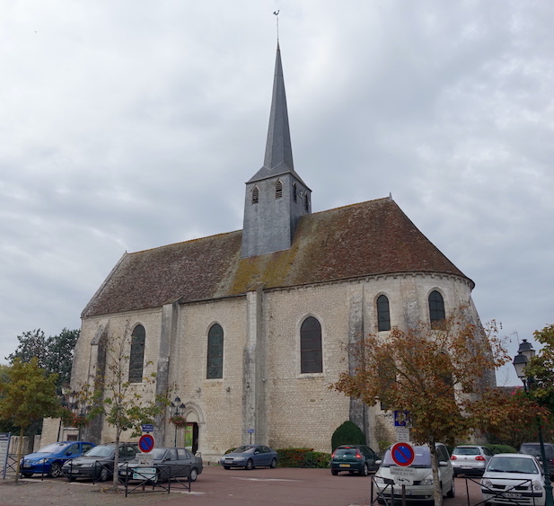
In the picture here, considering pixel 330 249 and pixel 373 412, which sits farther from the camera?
pixel 330 249

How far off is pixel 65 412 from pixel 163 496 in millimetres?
7973

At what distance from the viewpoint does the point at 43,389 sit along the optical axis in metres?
17.7

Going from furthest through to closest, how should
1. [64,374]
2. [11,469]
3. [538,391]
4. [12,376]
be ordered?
[64,374] → [11,469] → [12,376] → [538,391]

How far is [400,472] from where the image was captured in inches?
375

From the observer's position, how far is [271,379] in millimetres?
26344

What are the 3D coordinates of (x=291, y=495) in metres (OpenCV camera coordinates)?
(0.39, 6.51, 13.40)

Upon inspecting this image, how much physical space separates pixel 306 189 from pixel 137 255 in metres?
13.9

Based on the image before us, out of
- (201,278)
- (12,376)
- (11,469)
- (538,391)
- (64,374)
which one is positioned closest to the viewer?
(538,391)

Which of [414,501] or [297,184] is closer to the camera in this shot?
[414,501]

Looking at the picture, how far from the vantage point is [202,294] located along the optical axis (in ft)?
98.6

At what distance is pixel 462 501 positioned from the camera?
42.9ft

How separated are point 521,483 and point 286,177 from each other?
23.3 m

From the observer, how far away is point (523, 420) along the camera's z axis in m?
10.8

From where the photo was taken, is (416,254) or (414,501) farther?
(416,254)

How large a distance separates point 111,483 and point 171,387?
11715mm

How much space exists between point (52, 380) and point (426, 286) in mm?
17084

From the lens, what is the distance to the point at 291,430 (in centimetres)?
2505

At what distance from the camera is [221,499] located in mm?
12891

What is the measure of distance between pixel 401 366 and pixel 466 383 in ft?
5.21

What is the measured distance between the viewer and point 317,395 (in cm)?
2492

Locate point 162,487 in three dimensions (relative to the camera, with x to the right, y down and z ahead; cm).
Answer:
(-357, 729, 1552)

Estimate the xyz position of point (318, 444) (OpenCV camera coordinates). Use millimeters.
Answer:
(2006, 9287, 24234)
